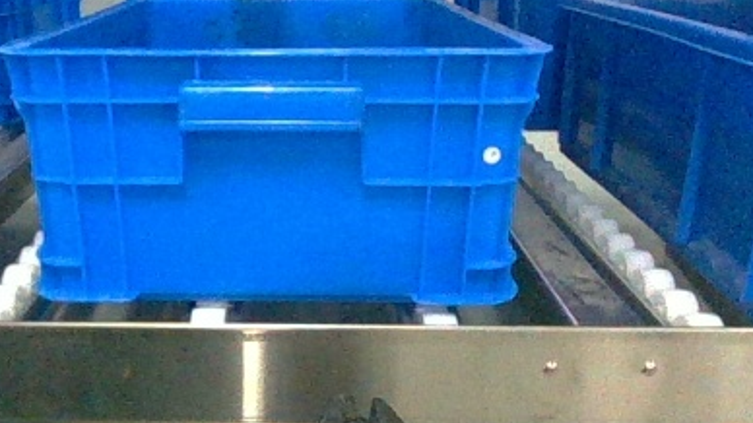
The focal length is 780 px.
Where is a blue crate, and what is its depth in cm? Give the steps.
Location: (261, 146)
Endpoints: (31, 145), (518, 148)
Size in the image = sqrt((518 - 31)^2 + (148 - 145)^2) = 487 px
Real size ≈ 29.4 cm
Distance from the camera = focal length * real size / size in the image = 780 * 29.4 / 487 = 47.1 cm
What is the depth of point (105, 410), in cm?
44.1
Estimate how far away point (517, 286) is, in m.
0.555
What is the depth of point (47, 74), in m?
0.451
